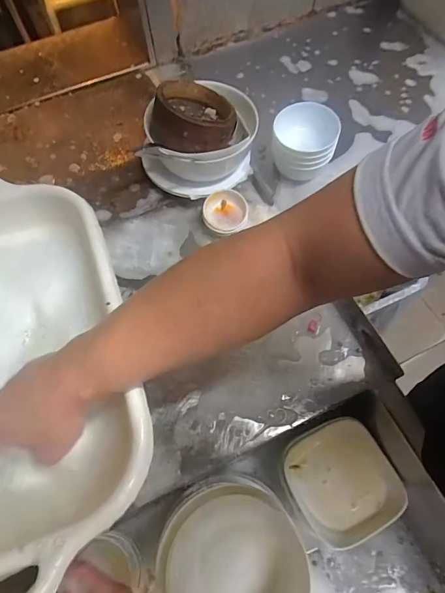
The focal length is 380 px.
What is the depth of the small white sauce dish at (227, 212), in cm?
64.5
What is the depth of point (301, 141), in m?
0.60
